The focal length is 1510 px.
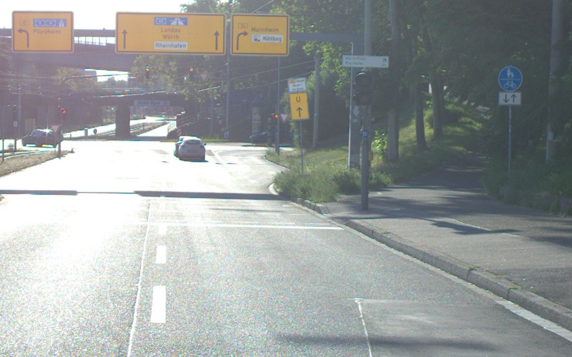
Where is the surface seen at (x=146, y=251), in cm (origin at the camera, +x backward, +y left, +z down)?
(-1995, 183, 96)

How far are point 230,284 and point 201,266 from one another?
2.32m

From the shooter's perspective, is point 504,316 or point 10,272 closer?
point 504,316

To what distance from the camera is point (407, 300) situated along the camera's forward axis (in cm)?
1477

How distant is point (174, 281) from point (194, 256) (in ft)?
11.7

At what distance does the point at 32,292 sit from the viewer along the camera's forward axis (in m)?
14.5

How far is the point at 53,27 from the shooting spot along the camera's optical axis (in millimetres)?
61475

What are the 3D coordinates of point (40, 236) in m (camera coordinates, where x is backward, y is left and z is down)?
(-22.82, 3.71, 0.87)

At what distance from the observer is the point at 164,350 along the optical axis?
10717mm

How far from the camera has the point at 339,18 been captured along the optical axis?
73.4m

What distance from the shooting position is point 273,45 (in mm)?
62015

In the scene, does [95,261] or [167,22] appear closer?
[95,261]

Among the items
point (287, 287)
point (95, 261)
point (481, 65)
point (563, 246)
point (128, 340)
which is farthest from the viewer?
point (481, 65)

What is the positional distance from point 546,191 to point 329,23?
42.7 m

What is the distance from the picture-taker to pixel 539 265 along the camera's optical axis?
17.4 meters

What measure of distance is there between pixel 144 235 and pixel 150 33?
39212 millimetres

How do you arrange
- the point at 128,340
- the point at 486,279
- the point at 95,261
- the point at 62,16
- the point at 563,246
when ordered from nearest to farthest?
the point at 128,340
the point at 486,279
the point at 95,261
the point at 563,246
the point at 62,16

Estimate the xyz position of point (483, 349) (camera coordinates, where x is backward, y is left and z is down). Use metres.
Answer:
(-11.44, -1.49, 1.28)

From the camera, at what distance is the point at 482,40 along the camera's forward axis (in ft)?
122

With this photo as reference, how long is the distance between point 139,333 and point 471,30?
27.2 m

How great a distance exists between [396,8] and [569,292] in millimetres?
59225

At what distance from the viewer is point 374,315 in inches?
524

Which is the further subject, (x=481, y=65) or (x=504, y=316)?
(x=481, y=65)
